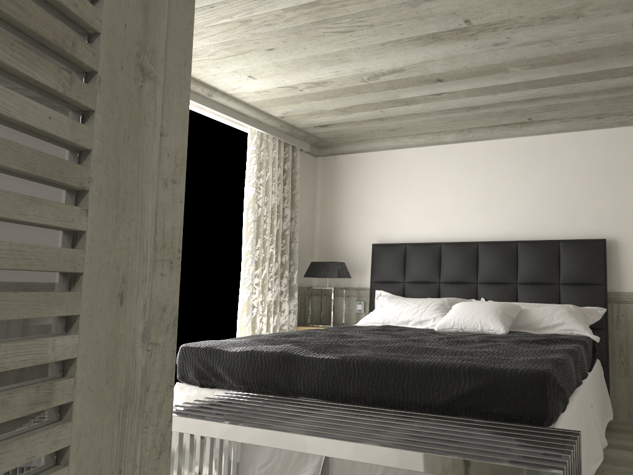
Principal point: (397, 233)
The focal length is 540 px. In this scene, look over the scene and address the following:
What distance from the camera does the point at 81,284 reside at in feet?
2.79

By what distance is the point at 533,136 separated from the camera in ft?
17.8

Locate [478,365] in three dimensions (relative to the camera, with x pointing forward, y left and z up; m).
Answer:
(2.56, -0.38, -0.62)

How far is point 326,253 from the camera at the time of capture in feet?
20.7

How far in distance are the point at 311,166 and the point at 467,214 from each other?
1.99 m

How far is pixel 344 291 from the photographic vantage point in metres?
5.90

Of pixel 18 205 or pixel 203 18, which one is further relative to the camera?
pixel 203 18

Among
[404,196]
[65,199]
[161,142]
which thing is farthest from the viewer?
[404,196]

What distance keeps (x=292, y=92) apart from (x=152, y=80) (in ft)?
12.1

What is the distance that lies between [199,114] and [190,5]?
13.2ft

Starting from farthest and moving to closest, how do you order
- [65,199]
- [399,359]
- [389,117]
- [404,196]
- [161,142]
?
[404,196]
[389,117]
[399,359]
[161,142]
[65,199]

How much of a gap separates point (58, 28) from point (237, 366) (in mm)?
2527

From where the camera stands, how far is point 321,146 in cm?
634

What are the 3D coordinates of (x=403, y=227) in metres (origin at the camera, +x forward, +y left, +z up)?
(5.93, -0.06, 0.07)

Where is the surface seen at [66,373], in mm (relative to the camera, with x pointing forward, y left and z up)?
(837, 514, -217)

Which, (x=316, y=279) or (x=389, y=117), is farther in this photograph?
(x=316, y=279)

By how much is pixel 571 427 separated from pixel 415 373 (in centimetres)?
85

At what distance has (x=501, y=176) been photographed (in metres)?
5.54

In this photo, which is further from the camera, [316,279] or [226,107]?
[316,279]

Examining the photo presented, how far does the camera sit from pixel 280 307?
5603mm

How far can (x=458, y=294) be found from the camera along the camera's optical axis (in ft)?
17.8

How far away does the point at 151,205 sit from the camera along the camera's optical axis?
3.45 feet

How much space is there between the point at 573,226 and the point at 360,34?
9.29ft
